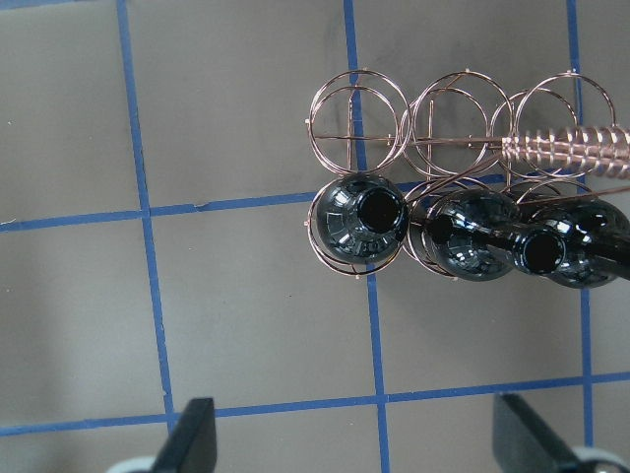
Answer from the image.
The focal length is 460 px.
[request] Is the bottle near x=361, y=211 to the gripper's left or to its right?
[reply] right
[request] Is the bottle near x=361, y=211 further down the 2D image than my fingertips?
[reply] no
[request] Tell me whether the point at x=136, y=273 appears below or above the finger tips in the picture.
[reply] above
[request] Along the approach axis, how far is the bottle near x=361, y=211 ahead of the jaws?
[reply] around 9.6 cm
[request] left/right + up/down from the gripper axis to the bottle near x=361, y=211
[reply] right: 1.2 cm, then up: 6.4 cm
